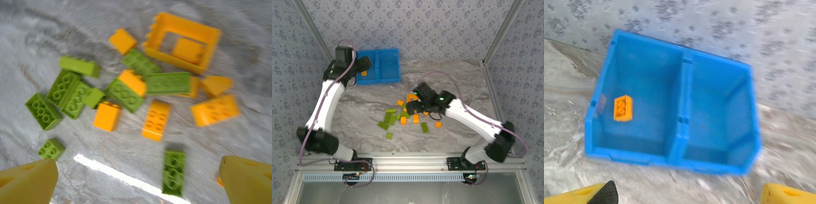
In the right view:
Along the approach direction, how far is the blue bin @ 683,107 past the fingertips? 25.7 centimetres
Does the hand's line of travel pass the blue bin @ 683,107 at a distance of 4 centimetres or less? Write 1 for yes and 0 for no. 0
